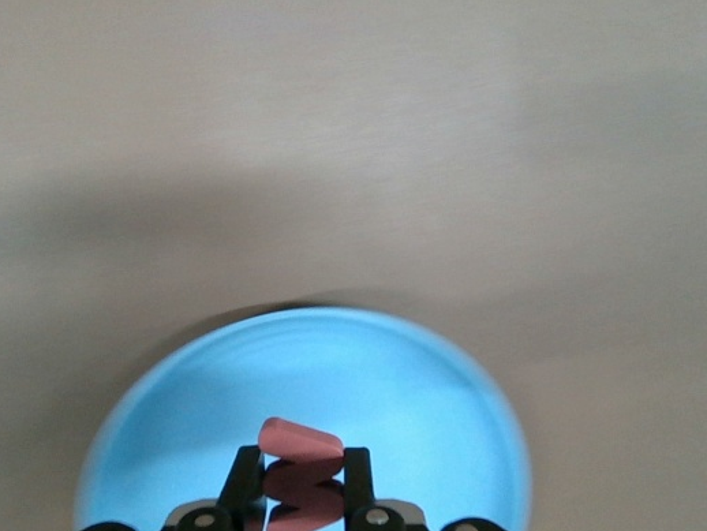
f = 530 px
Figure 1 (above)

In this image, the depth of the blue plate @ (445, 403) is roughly 247 mm.
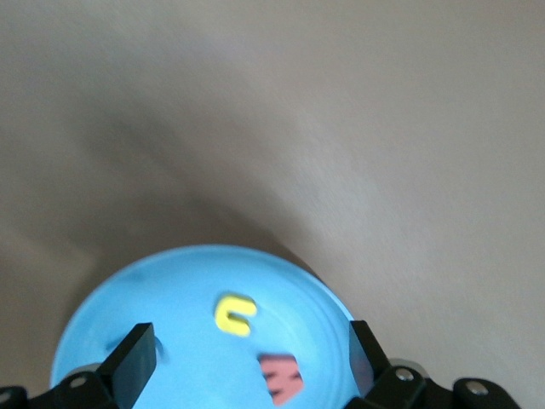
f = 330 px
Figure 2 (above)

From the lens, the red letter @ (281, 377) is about 222 mm away.
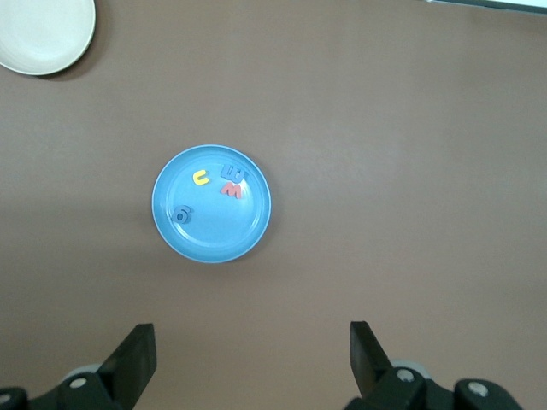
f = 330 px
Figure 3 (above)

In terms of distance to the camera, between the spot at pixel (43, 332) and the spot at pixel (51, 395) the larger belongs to the spot at pixel (43, 332).
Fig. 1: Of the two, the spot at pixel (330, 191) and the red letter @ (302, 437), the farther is the spot at pixel (330, 191).
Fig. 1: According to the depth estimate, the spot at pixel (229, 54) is 220 mm from the camera.
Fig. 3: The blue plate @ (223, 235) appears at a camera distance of 573 mm.
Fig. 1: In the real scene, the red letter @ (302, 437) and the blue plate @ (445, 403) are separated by 117 mm, point to point.
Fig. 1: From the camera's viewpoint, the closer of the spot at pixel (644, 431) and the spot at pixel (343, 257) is the spot at pixel (343, 257).
